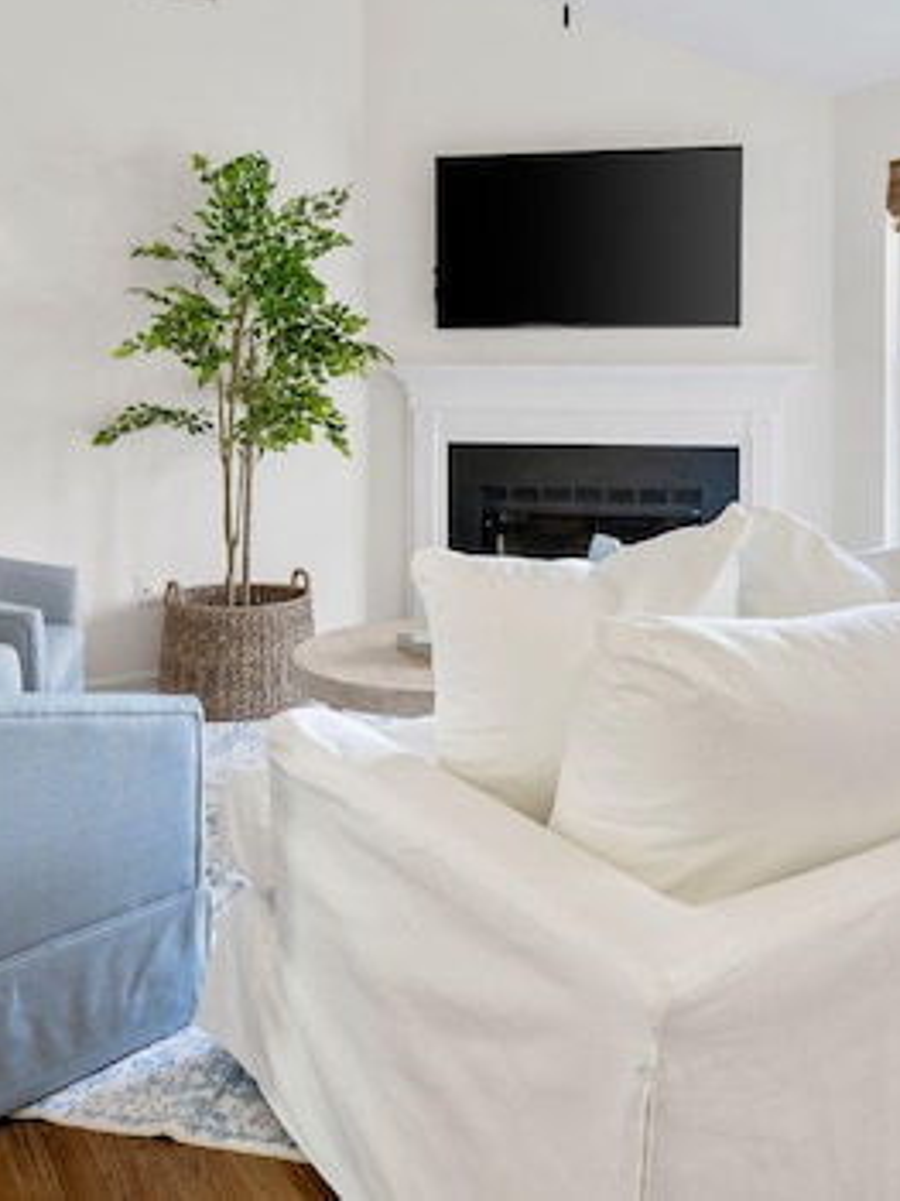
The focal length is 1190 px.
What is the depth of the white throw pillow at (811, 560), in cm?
177.4
